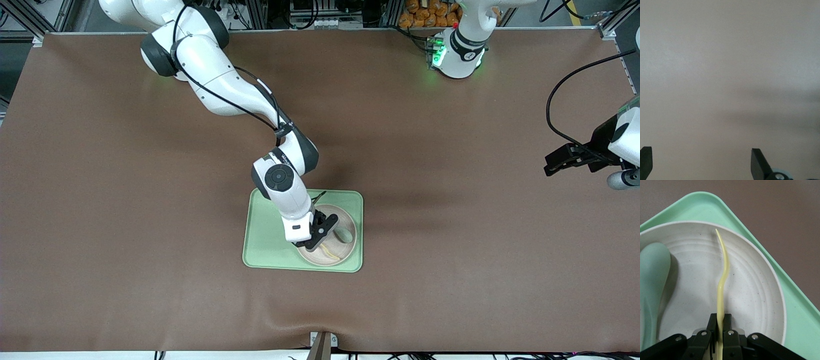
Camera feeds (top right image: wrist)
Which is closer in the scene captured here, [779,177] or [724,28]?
[779,177]

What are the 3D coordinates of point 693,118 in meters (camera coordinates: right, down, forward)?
(-0.124, 0.096, 0.560)

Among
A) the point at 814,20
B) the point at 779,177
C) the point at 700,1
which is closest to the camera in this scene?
the point at 779,177

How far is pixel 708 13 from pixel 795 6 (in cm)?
27.7

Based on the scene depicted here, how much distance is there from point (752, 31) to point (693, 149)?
44.3 centimetres

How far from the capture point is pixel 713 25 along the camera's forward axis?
1.776ft

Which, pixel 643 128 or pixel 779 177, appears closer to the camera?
pixel 779 177

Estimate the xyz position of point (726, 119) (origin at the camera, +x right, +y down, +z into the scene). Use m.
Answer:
(-0.011, 0.099, 0.570)

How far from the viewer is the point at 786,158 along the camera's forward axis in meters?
0.599

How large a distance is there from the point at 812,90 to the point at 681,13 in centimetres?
49.7

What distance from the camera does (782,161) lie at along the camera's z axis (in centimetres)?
59.8

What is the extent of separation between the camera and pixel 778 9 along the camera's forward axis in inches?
21.85

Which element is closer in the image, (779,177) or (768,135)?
(779,177)

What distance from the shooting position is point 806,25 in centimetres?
56.7

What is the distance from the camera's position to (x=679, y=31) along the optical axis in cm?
53.4

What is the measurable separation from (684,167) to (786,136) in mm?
374

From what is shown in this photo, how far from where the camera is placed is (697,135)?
0.566m

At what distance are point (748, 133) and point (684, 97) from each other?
24.9 centimetres

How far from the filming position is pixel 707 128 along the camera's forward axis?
0.567 metres

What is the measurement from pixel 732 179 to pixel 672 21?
1.880ft

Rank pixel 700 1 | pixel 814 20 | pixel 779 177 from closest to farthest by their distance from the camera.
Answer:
1. pixel 779 177
2. pixel 700 1
3. pixel 814 20

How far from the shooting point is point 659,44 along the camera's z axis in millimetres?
531

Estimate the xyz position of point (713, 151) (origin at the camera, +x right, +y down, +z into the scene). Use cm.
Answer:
(-5.7, 21.6, 57.5)
